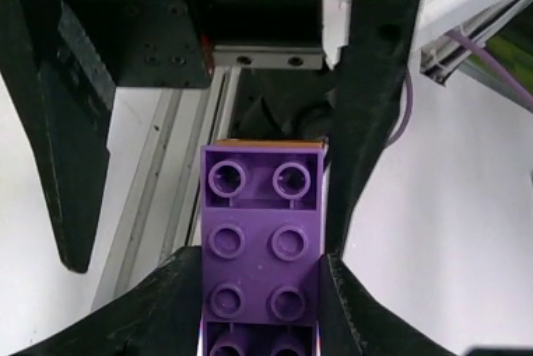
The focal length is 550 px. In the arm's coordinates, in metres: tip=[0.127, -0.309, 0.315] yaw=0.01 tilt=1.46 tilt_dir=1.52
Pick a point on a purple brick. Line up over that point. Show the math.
Purple brick: pixel (260, 216)
Where the gripper would land: (258, 265)
Gap right in the picture ≈ -0.006 m
Gap up in the picture ≈ 0.007 m
Picture right, in the arm's axes = (cos(yaw), sin(yaw)) = (cos(0.01), sin(0.01)) = (1.000, 0.010)
Picture up, in the arm's axes = (-sin(yaw), cos(yaw)) = (-0.010, 1.000)
Move = gap right × picture right + gap up × picture up = -0.006 × (1.000, 0.010) + 0.007 × (-0.010, 1.000) = (-0.006, 0.007) m
Target = tip + move = (0.127, -0.309) + (-0.006, 0.007) = (0.121, -0.302) m
Distance to move = √((-0.006)² + 0.007²) = 0.009 m
Lined up before the move (within 0.02 m)? 0.009 < 0.02, so yes
